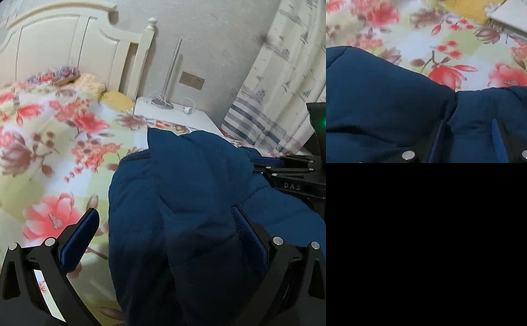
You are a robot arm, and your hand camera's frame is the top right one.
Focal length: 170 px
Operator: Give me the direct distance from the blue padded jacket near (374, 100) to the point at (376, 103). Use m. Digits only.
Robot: 0.003
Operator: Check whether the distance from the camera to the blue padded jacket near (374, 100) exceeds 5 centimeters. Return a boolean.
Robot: true
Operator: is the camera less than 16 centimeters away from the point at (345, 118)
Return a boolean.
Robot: true
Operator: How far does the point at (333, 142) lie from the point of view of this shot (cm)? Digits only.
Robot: 9.7
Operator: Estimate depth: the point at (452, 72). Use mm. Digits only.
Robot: 229
